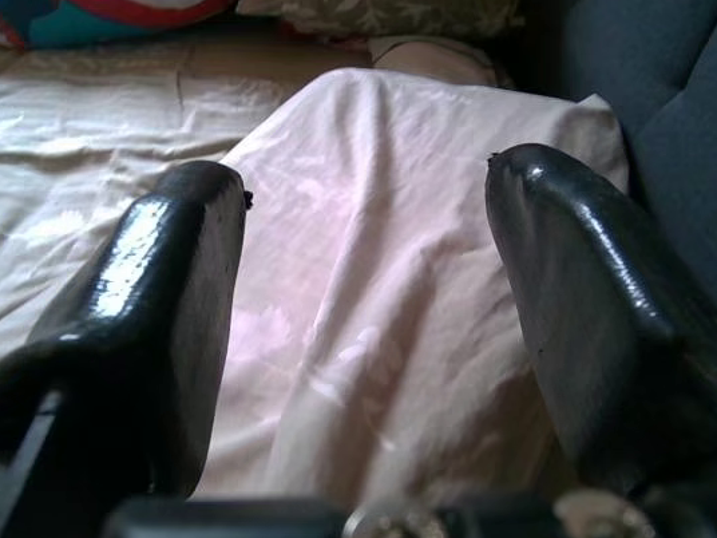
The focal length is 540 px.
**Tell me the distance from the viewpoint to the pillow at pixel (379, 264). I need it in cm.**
36.9cm, roughly.

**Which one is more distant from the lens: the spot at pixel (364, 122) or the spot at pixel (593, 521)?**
My answer is the spot at pixel (364, 122).

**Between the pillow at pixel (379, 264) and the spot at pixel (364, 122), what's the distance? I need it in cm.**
About 20.9cm apart.

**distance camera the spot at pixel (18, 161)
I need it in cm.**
64.9cm.

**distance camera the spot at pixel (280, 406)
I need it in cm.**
Approximately 28.7cm.

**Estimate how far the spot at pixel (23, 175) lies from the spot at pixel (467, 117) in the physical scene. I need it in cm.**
Looks like 51.6cm.

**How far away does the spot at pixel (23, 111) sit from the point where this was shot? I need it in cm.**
Looks like 72.7cm.

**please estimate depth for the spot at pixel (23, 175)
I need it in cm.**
It's 63.2cm away.

